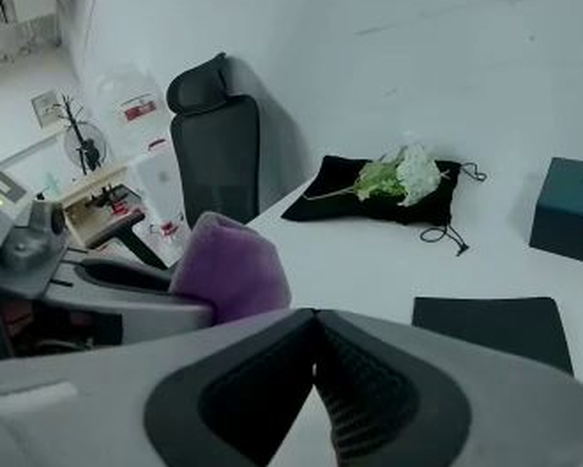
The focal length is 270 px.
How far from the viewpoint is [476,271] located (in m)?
0.29

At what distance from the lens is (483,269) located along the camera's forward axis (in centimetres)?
29.2

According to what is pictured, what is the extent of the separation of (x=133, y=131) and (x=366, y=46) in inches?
53.03

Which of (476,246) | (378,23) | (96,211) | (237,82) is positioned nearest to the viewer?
(476,246)

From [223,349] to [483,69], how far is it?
0.53 m

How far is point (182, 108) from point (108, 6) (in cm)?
138.1

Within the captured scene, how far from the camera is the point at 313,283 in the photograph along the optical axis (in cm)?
38.2

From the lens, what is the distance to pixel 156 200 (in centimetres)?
147.2

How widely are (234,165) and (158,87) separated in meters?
0.89

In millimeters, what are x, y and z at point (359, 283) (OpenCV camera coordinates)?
(89, 69, 352)

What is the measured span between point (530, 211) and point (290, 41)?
64.5cm

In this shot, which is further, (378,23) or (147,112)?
(147,112)

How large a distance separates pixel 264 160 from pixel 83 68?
3.75 m

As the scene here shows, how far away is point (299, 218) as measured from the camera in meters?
0.52

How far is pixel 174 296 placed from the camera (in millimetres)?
170

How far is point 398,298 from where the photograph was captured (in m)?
0.31

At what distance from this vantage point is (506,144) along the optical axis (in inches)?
14.89

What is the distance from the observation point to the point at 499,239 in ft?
1.03

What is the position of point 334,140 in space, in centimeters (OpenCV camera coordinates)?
(11.2, -24.1, 66.1)

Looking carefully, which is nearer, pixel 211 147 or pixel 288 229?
pixel 288 229

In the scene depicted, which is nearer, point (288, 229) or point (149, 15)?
point (288, 229)

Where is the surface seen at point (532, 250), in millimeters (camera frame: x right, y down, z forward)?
(314, 36, 277)

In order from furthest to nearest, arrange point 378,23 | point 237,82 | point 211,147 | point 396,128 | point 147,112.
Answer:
point 147,112
point 211,147
point 237,82
point 396,128
point 378,23
